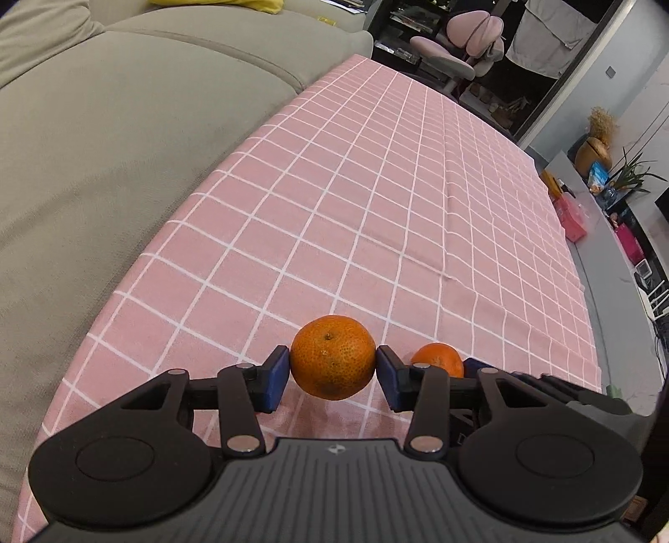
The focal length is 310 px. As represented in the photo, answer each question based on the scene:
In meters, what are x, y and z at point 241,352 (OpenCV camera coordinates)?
(-0.063, 0.047, 0.195)

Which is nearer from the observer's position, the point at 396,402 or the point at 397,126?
the point at 396,402

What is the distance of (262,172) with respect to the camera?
11.57 inches

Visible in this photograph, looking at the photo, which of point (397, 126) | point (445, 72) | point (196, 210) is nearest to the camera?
point (196, 210)

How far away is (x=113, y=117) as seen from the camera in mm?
257

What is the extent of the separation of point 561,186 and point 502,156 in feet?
5.781

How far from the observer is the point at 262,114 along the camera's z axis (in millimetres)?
388

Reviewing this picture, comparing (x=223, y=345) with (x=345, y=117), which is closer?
(x=223, y=345)

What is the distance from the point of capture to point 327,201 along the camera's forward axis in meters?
0.302

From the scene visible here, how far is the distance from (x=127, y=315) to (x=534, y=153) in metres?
3.178

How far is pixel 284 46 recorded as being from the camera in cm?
55.1

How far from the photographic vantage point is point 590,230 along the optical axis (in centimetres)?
152.7

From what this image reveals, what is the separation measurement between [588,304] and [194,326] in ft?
6.043

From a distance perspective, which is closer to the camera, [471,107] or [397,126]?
[397,126]

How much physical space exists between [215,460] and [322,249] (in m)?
0.222

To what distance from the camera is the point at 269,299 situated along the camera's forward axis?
22.4cm

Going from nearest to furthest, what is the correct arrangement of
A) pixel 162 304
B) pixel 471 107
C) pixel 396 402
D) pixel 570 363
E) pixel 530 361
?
pixel 396 402, pixel 162 304, pixel 530 361, pixel 570 363, pixel 471 107

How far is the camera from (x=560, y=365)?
30.9cm

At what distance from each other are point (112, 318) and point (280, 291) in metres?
0.127

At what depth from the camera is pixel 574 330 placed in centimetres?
36.5

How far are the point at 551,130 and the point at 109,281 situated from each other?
10.361 ft

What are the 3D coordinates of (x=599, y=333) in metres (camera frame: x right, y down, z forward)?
(1.389, 0.276, 1.193)

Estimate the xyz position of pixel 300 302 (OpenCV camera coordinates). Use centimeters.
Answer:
(-2.7, 1.6, 23.2)
